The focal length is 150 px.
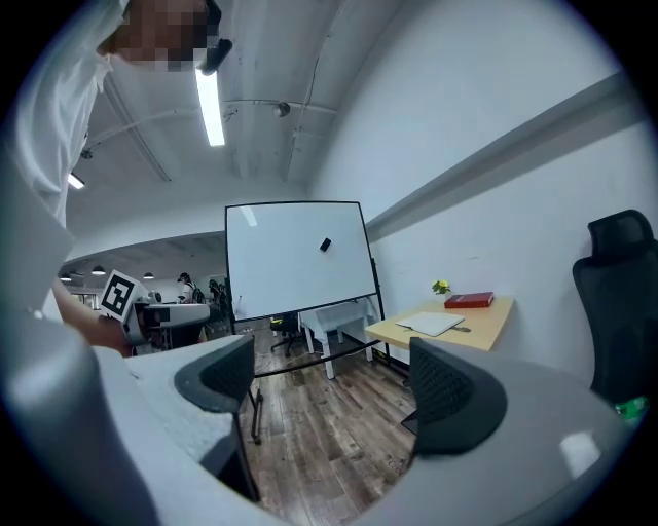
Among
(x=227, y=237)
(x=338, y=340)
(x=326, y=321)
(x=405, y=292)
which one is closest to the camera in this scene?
(x=227, y=237)

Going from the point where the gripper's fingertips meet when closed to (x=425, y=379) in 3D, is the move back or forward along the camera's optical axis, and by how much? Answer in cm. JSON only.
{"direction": "back", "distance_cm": 4.6}

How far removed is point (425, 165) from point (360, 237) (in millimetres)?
798

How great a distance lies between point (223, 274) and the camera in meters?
3.886

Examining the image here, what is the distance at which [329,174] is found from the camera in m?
2.075

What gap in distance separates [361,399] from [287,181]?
3708 millimetres

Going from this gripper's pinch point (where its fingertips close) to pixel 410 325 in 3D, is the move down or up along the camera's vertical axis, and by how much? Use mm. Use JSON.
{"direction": "down", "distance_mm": 248}

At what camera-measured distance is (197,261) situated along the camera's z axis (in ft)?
12.083

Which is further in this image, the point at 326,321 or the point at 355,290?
the point at 326,321

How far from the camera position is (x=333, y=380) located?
4.514 ft

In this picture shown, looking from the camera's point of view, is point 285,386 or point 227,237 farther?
point 285,386

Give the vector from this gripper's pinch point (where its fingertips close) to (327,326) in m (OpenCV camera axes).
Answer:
(0.012, 0.561, 1.353)

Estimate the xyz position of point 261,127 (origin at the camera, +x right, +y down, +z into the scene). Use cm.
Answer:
(-98.6, -205.1, 181.2)

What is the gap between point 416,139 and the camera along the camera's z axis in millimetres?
775

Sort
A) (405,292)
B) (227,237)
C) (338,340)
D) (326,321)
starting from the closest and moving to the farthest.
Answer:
(227,237), (405,292), (326,321), (338,340)

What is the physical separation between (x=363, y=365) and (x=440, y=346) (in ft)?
6.252

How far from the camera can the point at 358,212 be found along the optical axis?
4.825 feet

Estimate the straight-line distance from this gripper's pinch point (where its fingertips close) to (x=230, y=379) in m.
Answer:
0.063

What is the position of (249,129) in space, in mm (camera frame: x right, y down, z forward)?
(-1137, -1960, 1727)

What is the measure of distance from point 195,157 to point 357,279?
3.488 m

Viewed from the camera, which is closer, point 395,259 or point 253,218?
point 253,218

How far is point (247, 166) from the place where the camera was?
250.4cm

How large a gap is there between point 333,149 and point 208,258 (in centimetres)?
419.5

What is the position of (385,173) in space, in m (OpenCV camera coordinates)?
(0.471, -0.733, 1.119)

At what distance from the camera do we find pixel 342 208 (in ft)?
4.671

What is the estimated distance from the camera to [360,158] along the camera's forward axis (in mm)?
1377

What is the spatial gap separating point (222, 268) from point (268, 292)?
373.8 cm
